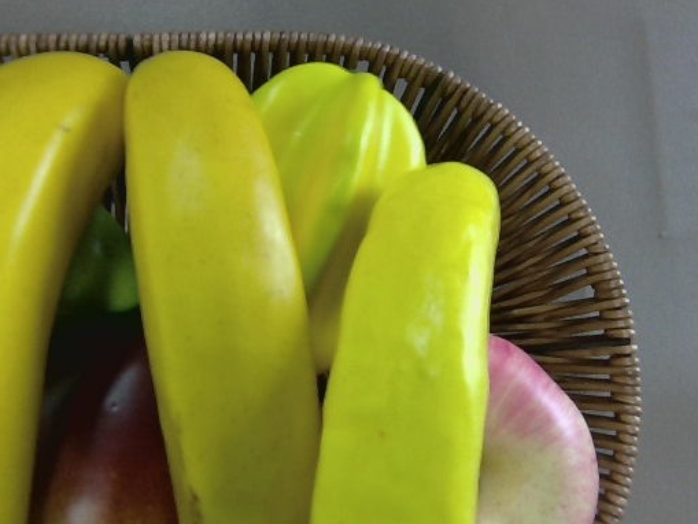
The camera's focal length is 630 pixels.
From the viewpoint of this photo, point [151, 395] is 7.0 inches away.
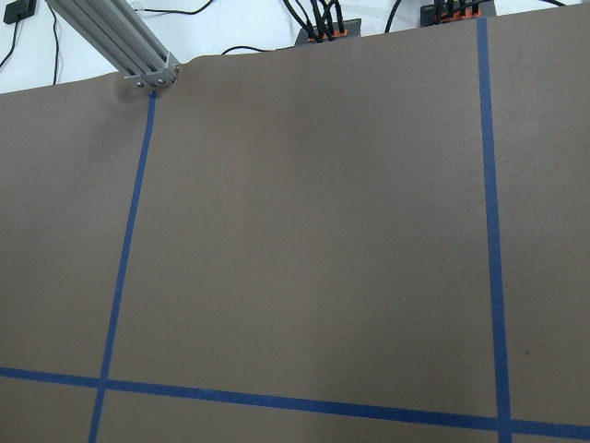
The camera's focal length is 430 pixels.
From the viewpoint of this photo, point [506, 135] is 16.1 inches away.
